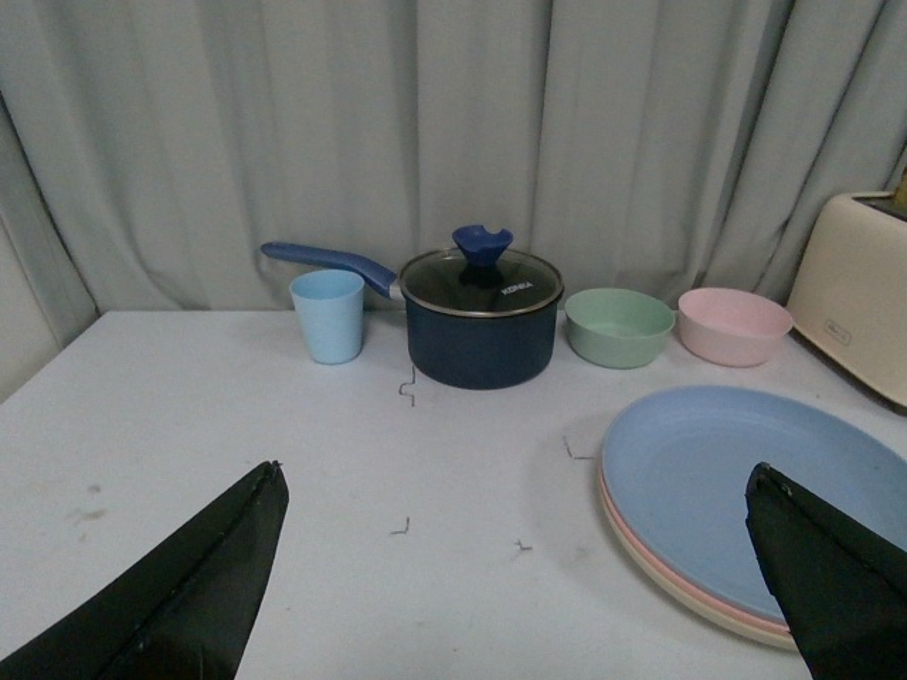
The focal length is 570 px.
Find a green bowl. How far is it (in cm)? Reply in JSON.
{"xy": [610, 315], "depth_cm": 67.3}
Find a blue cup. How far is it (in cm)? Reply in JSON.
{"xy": [326, 293], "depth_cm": 61.3}
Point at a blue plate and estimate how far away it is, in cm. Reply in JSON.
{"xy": [682, 452], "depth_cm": 46.6}
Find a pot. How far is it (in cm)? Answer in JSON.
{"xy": [483, 339], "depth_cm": 53.2}
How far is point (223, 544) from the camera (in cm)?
7.8
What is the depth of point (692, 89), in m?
0.563
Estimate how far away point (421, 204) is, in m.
0.614
